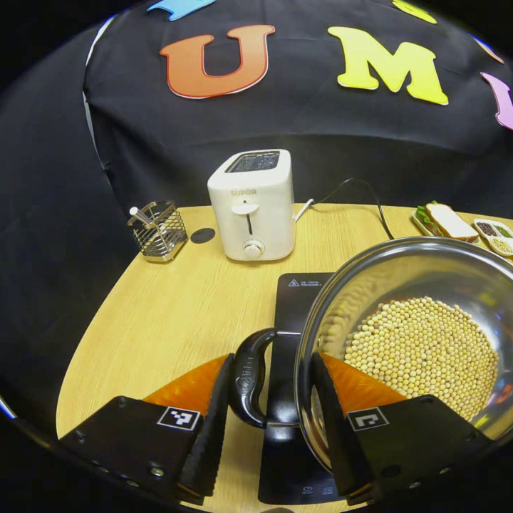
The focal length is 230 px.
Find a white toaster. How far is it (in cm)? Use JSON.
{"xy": [249, 186], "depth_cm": 28.5}
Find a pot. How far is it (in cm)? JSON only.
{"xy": [439, 268], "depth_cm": 20.1}
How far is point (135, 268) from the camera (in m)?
0.376
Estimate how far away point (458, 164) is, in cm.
48.2
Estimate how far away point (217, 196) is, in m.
0.300
